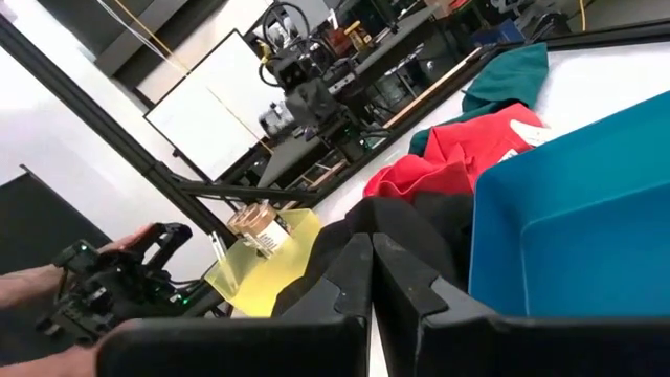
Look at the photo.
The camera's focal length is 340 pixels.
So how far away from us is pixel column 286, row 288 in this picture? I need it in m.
Approximately 0.497 meters.
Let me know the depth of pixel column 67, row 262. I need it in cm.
Pixel column 67, row 262 sits about 71.9 centimeters away.
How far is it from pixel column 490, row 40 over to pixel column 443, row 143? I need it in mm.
I get 2689 millimeters.
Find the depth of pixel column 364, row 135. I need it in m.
Its depth is about 0.780 meters.
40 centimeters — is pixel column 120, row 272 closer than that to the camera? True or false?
False
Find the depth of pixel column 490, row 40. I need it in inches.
105.8 inches.
